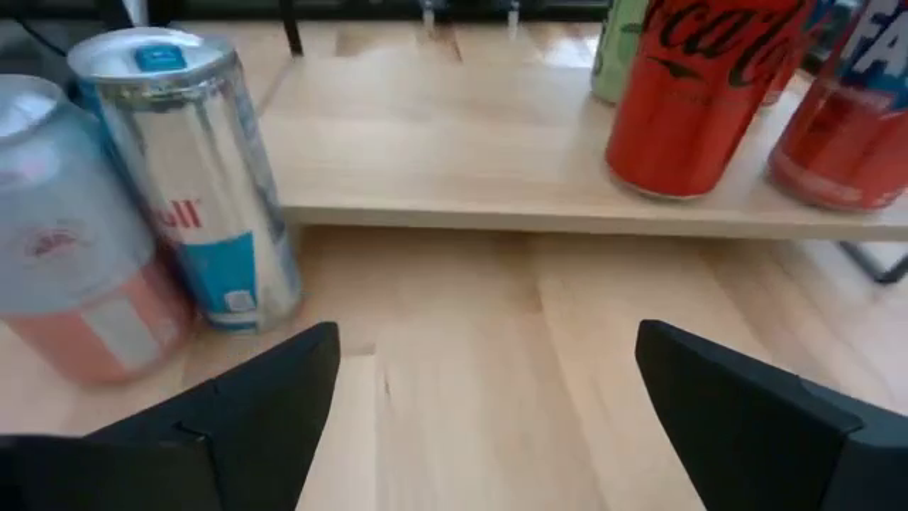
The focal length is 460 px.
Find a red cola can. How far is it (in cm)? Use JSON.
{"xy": [717, 43], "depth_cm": 19.3}
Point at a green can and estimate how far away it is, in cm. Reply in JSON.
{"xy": [619, 36], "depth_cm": 30.3}
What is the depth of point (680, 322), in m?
0.25
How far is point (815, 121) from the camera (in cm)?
24.0
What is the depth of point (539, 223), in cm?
25.0
